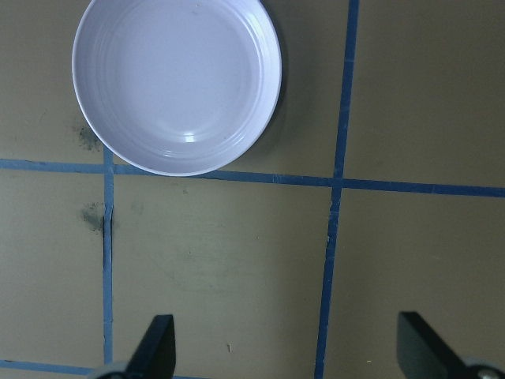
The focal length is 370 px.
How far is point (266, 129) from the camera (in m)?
0.373
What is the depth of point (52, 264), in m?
0.406
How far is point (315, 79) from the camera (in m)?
0.363
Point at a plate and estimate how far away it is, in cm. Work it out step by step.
Location: (177, 76)
Opposite edges: (75, 88), (279, 88)
Apparent size = 279 - 75 = 204 px
Actual size ~ 19.6 cm
Depth = focal length * actual size / apparent size = 370 * 19.6 / 204 = 35.5 cm
